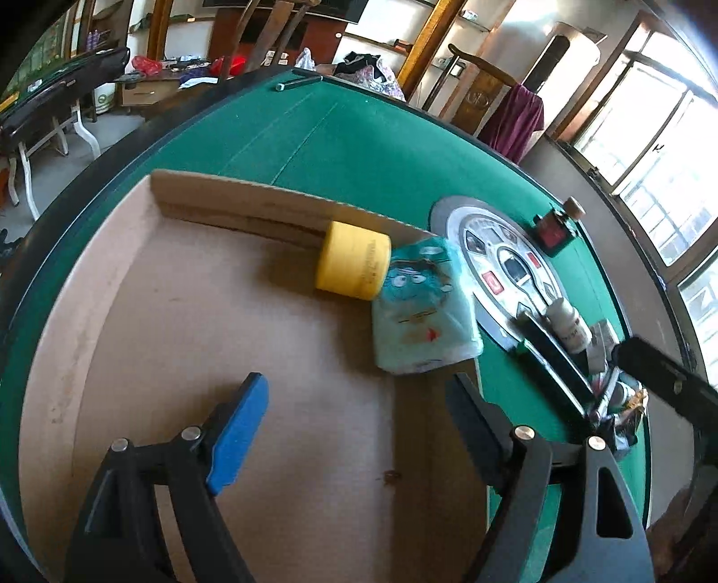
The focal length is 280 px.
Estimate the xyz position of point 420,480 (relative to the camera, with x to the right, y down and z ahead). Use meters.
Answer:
(0.033, 0.095, 0.122)

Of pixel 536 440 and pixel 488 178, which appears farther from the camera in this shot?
pixel 488 178

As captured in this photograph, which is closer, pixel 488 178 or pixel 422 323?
pixel 422 323

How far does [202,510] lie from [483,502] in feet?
0.380

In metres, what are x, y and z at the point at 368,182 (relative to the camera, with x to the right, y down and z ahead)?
(0.010, -0.117, 0.251)

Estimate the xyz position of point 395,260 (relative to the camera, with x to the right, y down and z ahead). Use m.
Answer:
(0.022, -0.025, 0.162)

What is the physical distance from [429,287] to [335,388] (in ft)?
0.237

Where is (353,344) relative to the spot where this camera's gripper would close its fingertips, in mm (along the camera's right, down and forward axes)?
(-2, -12, 22)

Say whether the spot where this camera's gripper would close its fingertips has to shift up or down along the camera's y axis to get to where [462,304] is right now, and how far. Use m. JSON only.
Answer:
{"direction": "up", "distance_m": 0.034}

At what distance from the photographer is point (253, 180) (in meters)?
0.199

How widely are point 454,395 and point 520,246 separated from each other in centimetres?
28.5

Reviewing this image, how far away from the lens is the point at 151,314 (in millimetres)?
118

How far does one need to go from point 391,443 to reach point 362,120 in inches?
15.88

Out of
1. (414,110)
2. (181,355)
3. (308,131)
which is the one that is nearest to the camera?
(181,355)

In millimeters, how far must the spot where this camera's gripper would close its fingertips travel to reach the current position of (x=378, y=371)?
22

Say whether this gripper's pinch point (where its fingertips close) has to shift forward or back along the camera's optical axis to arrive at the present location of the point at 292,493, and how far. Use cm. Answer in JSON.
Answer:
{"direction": "back", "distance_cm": 2.9}

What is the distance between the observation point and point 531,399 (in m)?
0.184

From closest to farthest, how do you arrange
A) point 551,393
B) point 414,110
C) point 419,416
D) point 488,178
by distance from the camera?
1. point 419,416
2. point 551,393
3. point 488,178
4. point 414,110

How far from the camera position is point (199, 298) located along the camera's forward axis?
0.133 meters

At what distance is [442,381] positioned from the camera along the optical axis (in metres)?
0.147

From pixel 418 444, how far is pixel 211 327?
12.6 cm

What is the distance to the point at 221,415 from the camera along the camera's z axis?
7.8cm

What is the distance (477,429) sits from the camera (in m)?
0.079

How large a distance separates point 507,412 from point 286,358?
0.519 ft

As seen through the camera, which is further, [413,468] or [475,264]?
[475,264]

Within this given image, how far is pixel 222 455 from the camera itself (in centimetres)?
6.4

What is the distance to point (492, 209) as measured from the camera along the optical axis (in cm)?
32.8
